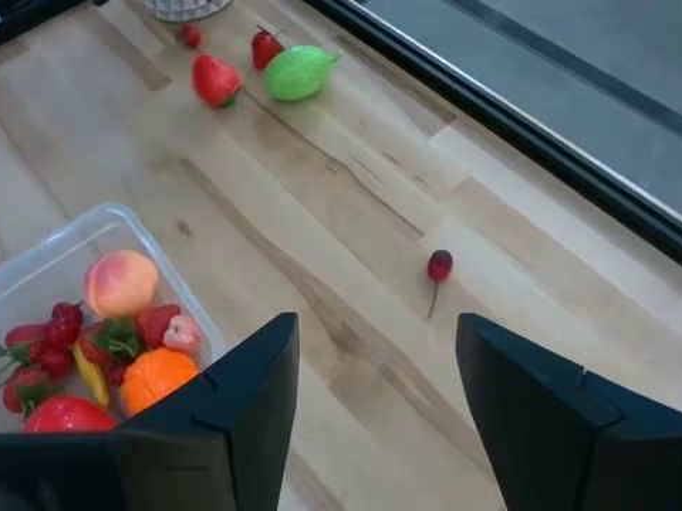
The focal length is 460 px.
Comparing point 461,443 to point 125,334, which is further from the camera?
point 125,334

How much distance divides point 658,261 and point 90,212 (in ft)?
1.457

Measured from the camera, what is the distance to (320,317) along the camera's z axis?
1.206 feet

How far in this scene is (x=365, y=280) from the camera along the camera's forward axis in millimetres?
379

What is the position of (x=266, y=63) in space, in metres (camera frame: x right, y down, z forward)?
(-0.079, -0.203, 0.489)

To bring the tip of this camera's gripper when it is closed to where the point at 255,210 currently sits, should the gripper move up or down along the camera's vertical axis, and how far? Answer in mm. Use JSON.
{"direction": "up", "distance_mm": 58}

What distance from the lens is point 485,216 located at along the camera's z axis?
0.398m

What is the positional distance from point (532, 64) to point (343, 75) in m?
1.406

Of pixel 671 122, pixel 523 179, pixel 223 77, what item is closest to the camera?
pixel 523 179

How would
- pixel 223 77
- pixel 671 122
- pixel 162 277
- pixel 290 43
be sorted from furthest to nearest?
pixel 671 122, pixel 290 43, pixel 223 77, pixel 162 277

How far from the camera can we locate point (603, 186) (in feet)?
1.272

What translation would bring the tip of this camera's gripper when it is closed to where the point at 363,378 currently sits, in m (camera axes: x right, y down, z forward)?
(0.004, 0.073, 0.234)

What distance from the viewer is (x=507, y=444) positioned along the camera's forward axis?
0.269ft

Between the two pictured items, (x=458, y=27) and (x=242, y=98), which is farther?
(x=458, y=27)

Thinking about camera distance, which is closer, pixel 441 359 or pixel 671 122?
pixel 441 359

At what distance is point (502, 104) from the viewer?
43.9 centimetres

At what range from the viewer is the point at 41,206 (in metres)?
0.435

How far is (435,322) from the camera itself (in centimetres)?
35.9

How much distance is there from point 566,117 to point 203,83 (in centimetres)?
139.0

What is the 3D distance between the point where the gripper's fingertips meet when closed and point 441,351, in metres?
0.254

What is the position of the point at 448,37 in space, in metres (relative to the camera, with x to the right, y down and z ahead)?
(0.399, -0.812, 1.711)

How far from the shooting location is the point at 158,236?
1.349 ft

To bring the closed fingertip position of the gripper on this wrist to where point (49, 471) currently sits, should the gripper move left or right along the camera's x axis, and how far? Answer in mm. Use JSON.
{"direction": "left", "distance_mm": 34}

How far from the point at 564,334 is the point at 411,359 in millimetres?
118

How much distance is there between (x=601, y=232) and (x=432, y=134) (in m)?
0.172

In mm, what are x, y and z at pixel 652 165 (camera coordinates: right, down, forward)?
(952, -276, 1391)

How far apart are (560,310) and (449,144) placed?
180 millimetres
